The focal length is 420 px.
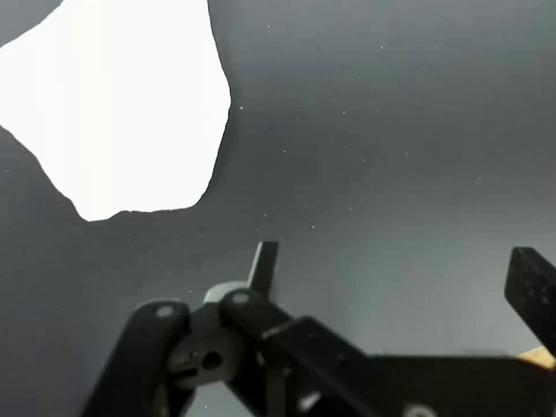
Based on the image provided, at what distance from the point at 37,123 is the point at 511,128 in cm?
46.4

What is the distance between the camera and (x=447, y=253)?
52.0cm

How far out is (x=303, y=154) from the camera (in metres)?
0.42

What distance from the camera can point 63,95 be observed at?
35.6 cm

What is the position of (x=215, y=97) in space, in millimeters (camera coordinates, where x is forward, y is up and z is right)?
(379, 98, -54)

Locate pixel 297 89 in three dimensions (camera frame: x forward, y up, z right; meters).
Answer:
(0.393, 0.110, 0.019)

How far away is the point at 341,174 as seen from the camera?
0.44m

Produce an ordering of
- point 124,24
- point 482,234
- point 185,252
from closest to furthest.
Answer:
point 124,24 < point 185,252 < point 482,234

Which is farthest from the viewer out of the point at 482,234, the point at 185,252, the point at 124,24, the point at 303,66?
the point at 482,234

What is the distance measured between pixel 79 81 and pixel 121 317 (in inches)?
9.71

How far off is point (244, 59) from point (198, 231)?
17.4 centimetres

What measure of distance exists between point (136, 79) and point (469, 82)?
0.32 m

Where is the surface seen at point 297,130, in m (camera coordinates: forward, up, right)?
(0.410, 0.075, 0.020)

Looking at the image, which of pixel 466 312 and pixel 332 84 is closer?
pixel 332 84

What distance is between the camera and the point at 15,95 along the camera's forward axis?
35.1 centimetres

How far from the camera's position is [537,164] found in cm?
48.5

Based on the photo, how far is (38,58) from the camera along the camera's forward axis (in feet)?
1.12

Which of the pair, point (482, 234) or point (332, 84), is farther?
point (482, 234)

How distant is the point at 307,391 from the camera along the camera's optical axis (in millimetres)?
88

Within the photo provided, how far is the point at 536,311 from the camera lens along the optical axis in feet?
0.44

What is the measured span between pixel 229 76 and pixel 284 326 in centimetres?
31.6

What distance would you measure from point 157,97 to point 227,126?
0.06m

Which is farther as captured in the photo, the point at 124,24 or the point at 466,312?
the point at 466,312
